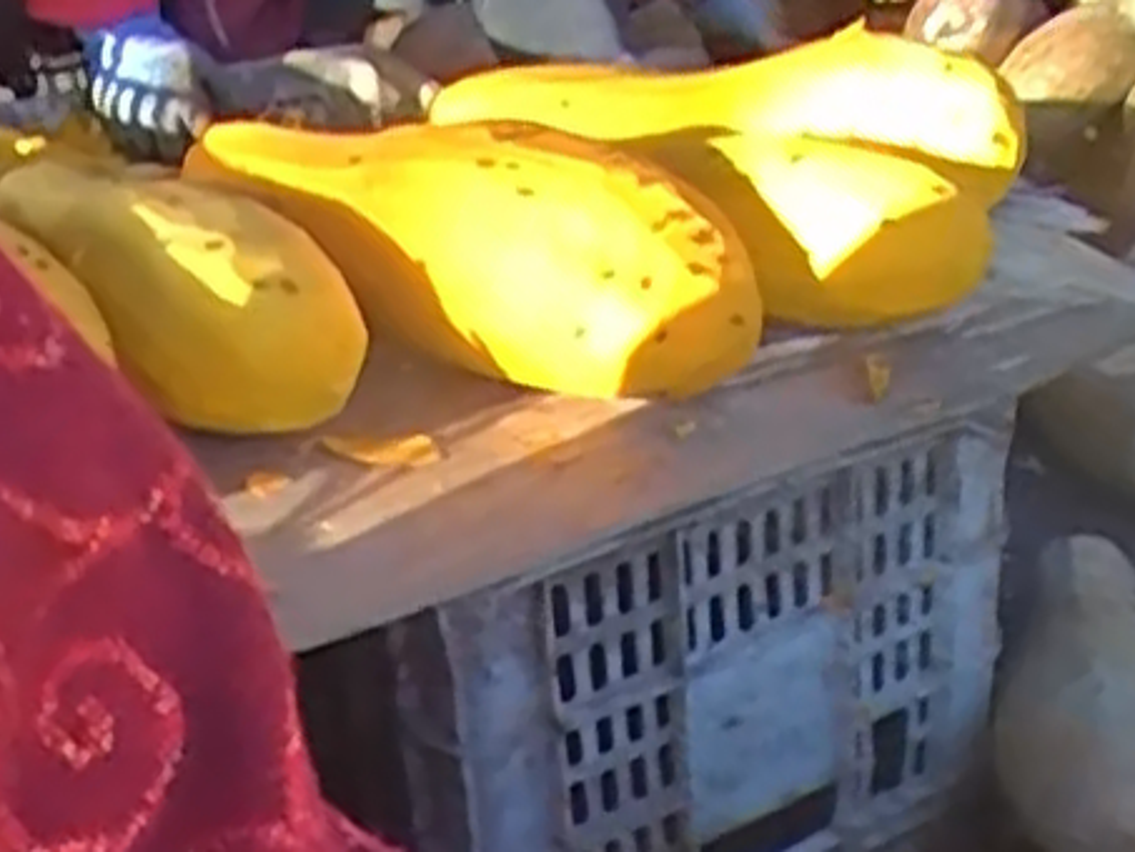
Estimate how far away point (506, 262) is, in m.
0.767
